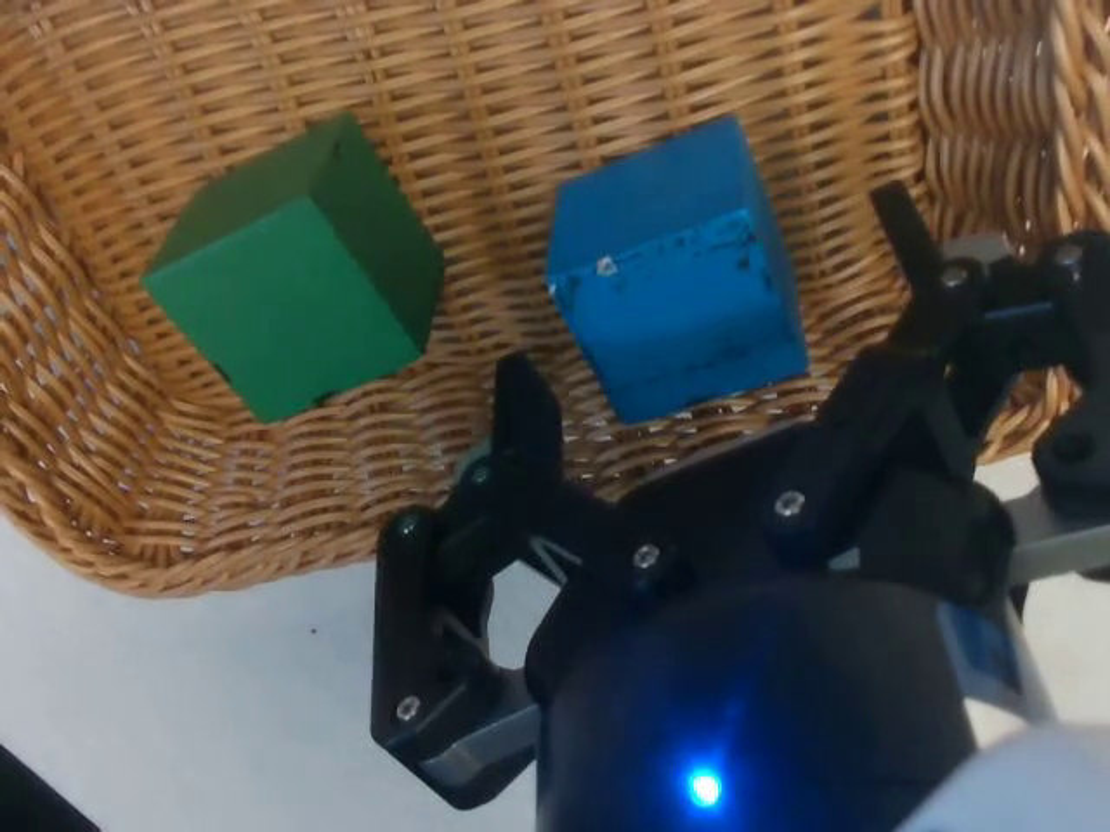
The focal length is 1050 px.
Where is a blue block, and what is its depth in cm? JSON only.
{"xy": [672, 286], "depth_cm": 24.5}
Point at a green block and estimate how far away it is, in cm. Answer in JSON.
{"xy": [299, 269], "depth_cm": 25.1}
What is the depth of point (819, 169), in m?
0.286
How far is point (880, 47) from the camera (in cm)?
26.6
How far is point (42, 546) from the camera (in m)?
0.309
